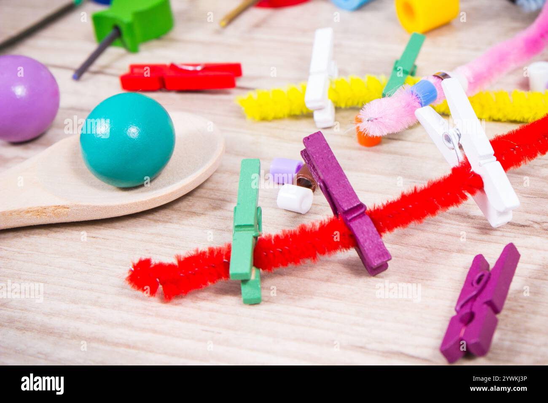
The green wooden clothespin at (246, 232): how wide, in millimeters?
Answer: 5 mm
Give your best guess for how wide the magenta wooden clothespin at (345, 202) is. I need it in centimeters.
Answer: 0.5 cm
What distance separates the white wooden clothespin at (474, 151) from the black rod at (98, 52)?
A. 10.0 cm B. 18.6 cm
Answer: A. 10.0 cm
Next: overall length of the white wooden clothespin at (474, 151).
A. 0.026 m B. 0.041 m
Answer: A. 0.026 m
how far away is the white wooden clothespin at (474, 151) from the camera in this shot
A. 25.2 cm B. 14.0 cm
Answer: B. 14.0 cm
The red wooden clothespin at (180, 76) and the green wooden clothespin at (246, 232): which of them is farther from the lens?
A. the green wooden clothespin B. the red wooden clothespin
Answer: B. the red wooden clothespin
